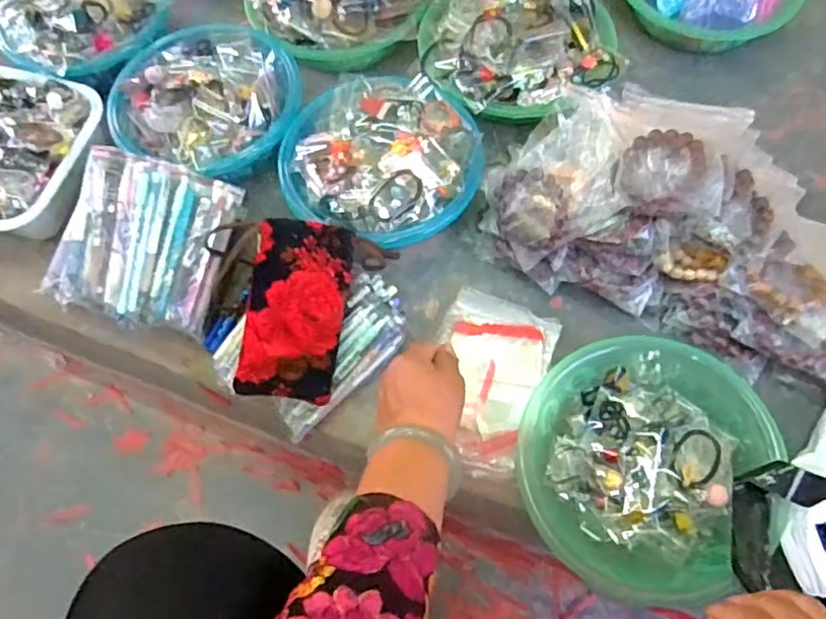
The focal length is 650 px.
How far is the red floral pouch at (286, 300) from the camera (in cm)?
64.1
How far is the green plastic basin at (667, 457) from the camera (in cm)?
61.5
